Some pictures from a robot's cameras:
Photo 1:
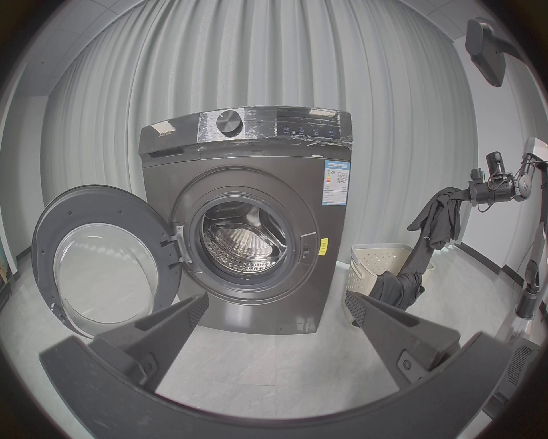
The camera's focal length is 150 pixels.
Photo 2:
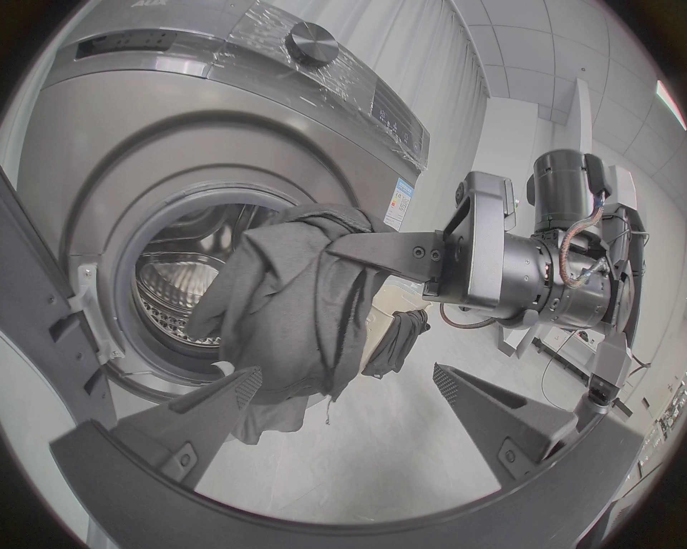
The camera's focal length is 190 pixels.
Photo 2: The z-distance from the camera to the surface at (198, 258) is 41 centimeters.
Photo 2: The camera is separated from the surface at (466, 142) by 147 centimeters.
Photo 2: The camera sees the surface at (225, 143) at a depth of 14 centimeters.
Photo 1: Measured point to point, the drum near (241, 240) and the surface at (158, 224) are 43 centimeters apart.
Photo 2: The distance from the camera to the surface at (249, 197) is 18 centimeters.
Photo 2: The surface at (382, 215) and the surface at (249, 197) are 23 centimeters apart.
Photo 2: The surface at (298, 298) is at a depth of 13 centimeters.
